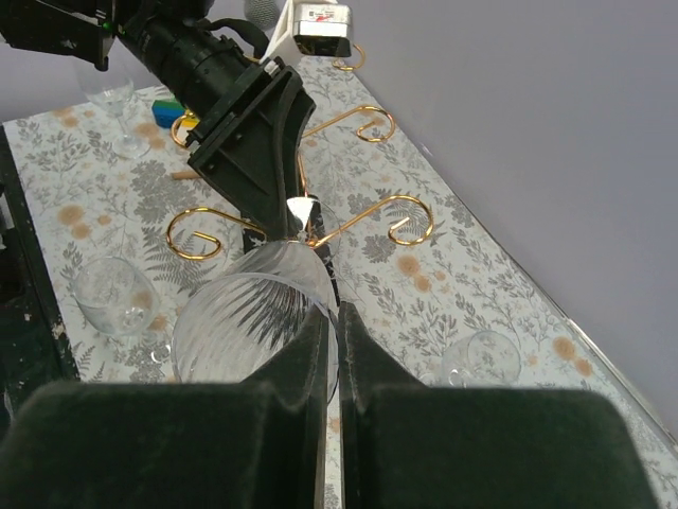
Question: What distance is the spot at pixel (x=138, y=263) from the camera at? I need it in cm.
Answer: It's about 66.0 cm away.

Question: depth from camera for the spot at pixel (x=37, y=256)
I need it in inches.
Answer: 25.4 in, roughly.

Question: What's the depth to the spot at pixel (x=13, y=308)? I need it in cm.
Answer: Depth: 60.3 cm.

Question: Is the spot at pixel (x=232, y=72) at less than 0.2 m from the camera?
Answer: no

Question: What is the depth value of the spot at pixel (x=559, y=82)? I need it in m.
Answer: 0.576 m.

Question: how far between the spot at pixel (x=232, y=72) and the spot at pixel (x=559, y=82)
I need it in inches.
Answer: Roughly 19.1 in in a straight line.

